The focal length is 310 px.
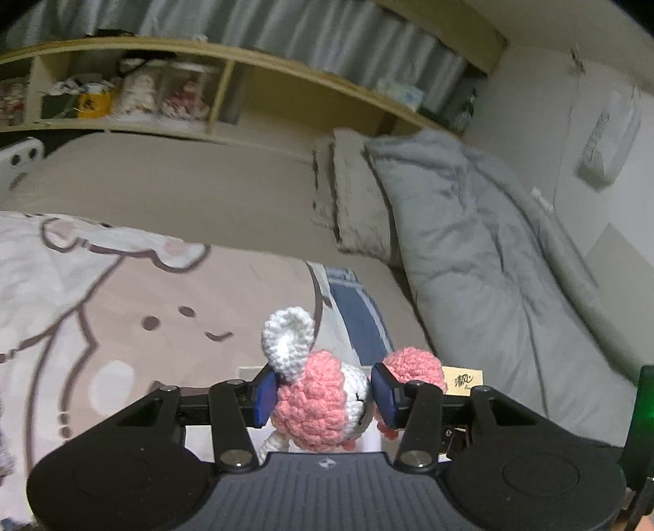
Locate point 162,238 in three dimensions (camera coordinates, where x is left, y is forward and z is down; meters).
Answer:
(0.244, 0.402, -0.088)

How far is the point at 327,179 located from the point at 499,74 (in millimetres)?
1025

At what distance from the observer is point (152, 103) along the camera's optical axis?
69.9 centimetres

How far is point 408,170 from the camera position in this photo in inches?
23.56

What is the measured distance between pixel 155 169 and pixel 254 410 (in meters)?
0.669

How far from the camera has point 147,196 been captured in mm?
487

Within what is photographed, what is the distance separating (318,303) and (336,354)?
8.6cm

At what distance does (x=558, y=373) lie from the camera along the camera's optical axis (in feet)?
1.151

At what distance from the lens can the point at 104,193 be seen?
0.439 m

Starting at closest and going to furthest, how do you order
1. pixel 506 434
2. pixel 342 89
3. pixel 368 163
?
pixel 506 434 → pixel 368 163 → pixel 342 89

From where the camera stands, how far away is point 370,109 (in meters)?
1.020

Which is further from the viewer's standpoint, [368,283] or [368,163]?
[368,163]

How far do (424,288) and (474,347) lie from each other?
0.150 metres

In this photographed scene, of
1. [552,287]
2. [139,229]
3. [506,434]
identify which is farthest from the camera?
[552,287]

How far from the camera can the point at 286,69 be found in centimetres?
66.4

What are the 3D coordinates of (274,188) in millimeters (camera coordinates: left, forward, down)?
(124, 706, -268)

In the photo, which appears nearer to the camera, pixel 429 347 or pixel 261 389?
pixel 261 389

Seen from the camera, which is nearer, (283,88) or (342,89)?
(342,89)

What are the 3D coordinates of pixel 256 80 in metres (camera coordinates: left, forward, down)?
(0.249, 0.865, -0.777)

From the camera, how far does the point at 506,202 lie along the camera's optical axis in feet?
2.070

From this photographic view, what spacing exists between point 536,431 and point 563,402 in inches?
15.99

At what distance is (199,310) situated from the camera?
35.3 cm

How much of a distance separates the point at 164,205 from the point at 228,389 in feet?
1.680
